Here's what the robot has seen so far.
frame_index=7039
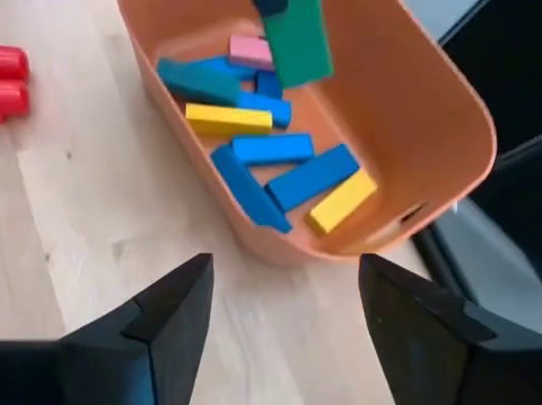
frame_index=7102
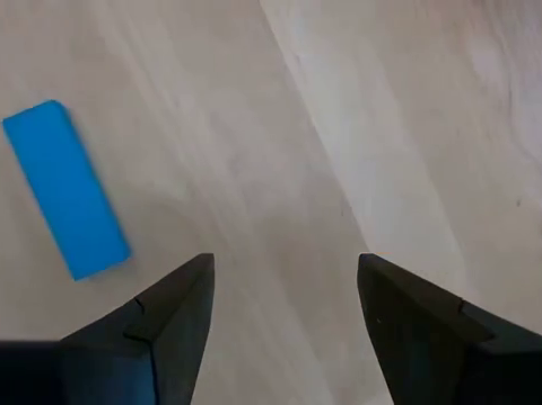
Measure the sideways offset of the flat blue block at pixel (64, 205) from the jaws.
9.3 centimetres to the left, more or less.
